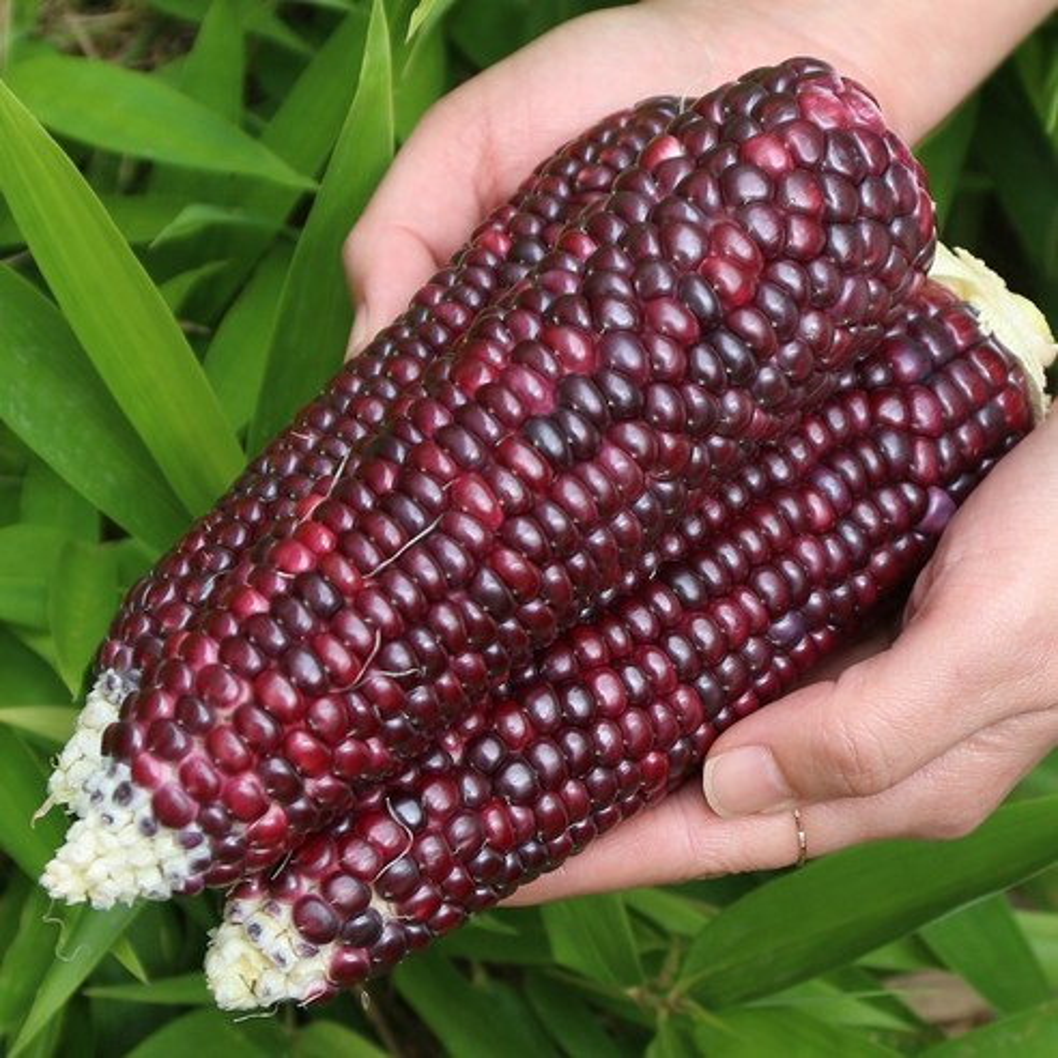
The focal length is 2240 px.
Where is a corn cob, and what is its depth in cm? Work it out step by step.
Location: (517, 480)
Edge pixels: (59, 893), (884, 132)
Apparent size = sqrt((884 - 59)^2 + (893 - 132)^2) = 1122 px
Actual size ≈ 18.0 cm
Distance = focal length * actual size / apparent size = 2240 * 18.0 / 1122 = 35.9 cm
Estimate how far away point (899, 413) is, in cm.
40.9
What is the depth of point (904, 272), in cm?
37.7
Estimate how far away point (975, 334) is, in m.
0.416
